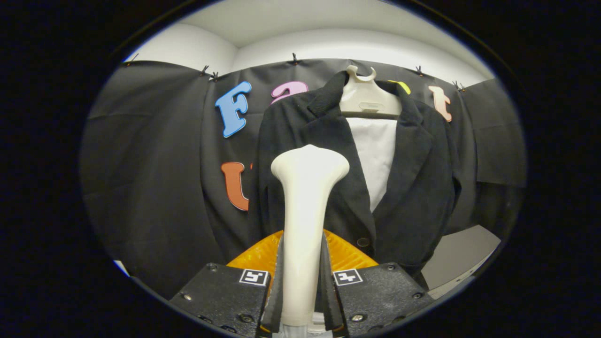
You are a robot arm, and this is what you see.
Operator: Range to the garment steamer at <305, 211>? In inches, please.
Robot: 4.8 in
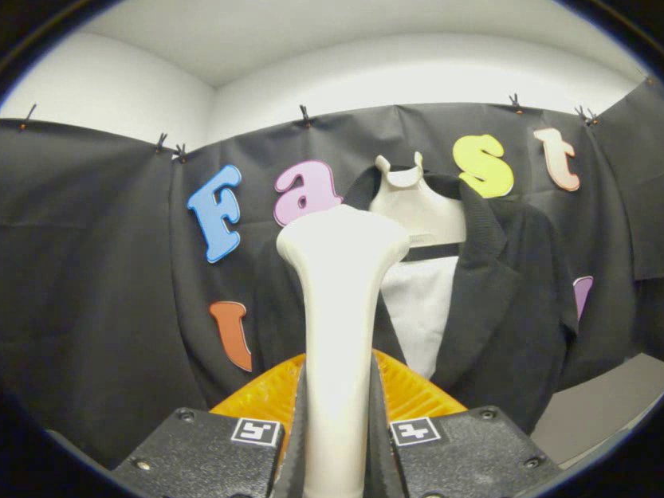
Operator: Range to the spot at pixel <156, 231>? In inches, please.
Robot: 29.2 in
